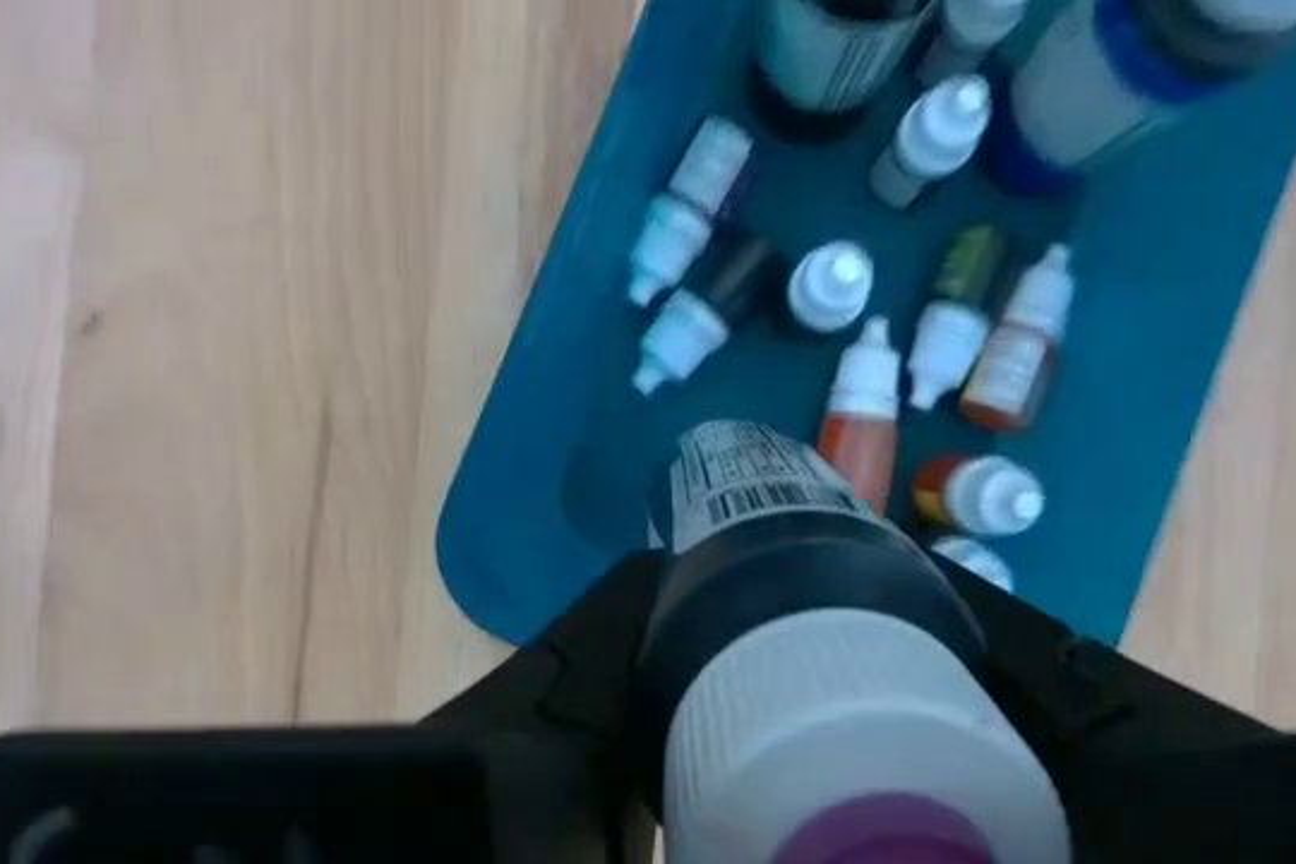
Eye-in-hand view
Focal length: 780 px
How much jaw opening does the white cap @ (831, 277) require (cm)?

Roughly 1.8 centimeters.

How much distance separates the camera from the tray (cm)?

Roughly 21.6 centimeters.

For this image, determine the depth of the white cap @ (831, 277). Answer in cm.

Roughly 18.8 centimeters.

